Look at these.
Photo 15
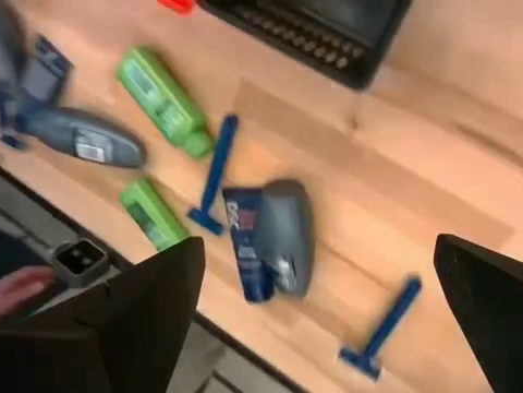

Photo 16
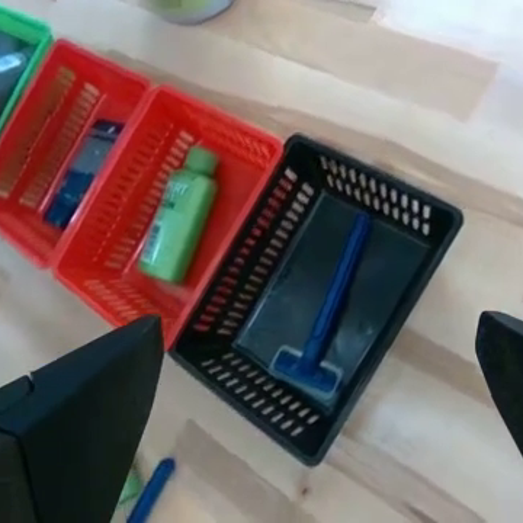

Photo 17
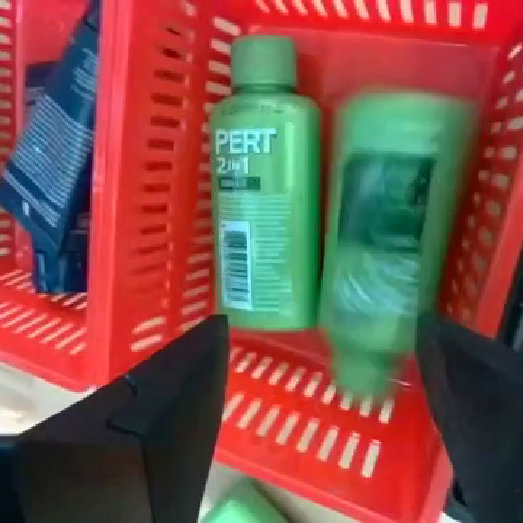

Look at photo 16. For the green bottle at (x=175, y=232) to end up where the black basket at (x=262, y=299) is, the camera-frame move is 61 mm to the right, 46 mm down and 6 mm back.
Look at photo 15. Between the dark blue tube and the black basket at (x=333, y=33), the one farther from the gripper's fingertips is the dark blue tube.
